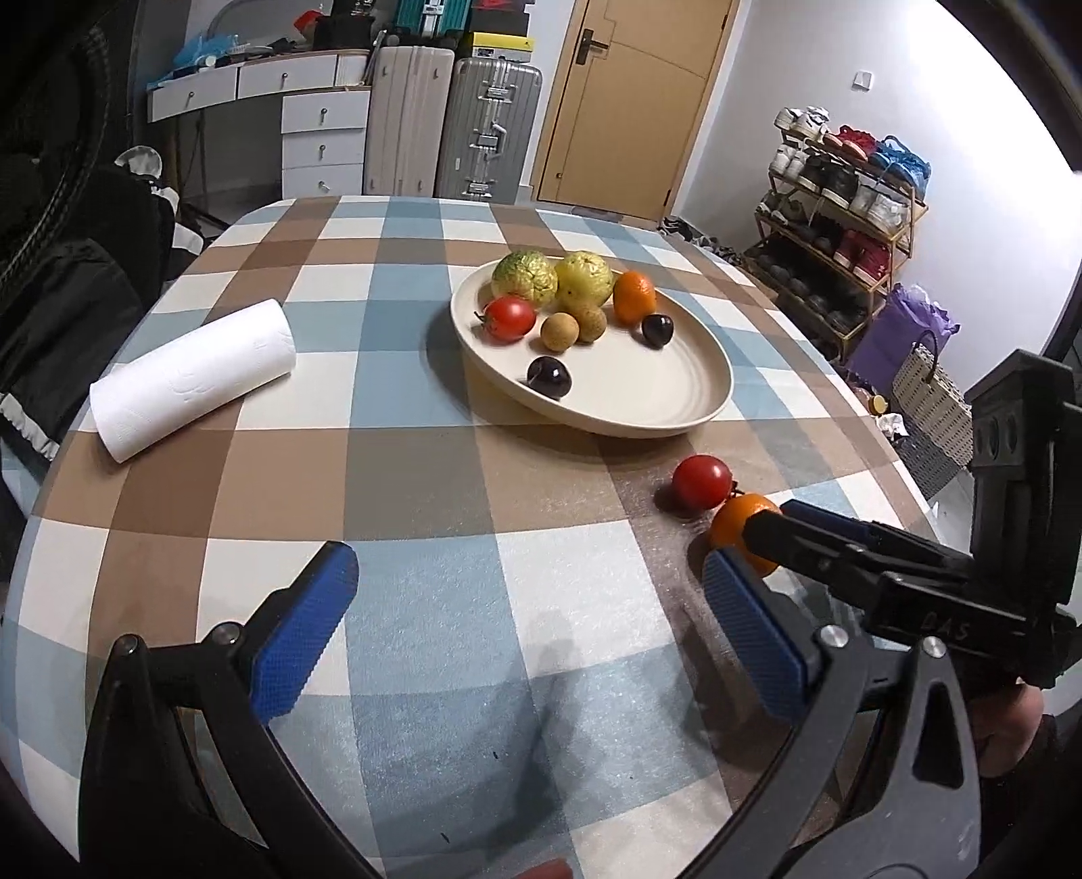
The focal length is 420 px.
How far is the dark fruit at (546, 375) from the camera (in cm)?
22.8
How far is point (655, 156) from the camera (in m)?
1.98
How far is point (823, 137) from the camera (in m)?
0.98
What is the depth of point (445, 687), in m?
0.12
